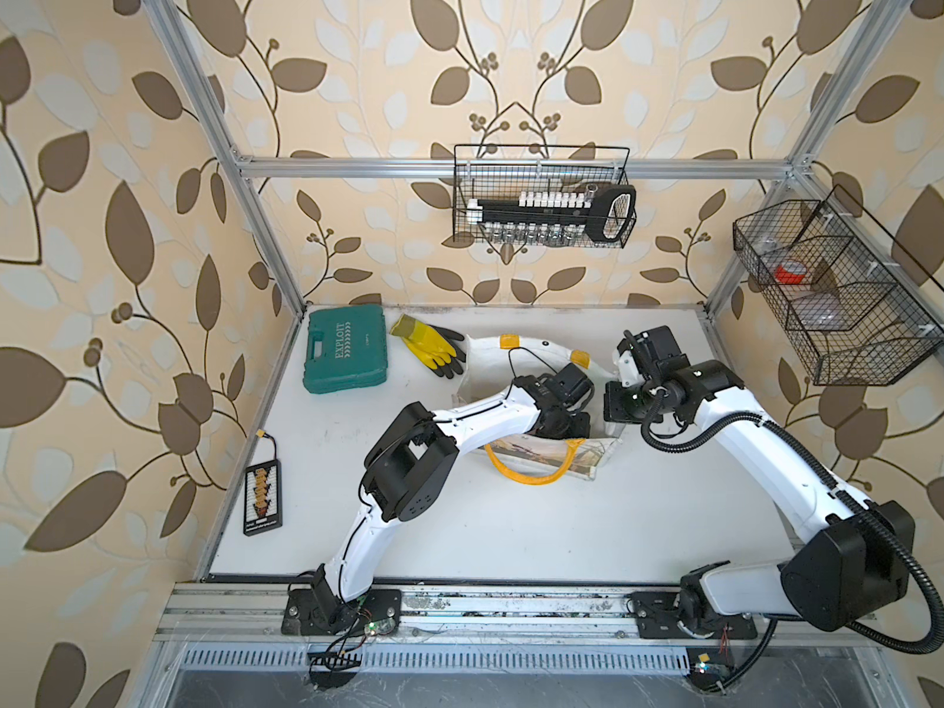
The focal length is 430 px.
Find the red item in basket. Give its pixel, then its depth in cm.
(787, 273), 82.1 cm
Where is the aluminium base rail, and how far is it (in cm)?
(199, 614), 76.6 cm
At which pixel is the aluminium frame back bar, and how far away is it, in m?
(252, 169), 0.937 m
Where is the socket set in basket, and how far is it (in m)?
(605, 211), 0.850 m
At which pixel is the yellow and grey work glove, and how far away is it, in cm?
(438, 347), 110.9 cm
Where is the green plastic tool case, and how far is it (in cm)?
(345, 347), 107.5 cm
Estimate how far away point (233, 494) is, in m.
0.938
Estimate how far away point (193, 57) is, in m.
0.789
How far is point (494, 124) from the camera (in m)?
0.879
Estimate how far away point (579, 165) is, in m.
0.914
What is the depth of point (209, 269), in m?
0.881
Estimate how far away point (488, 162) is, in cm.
92.5
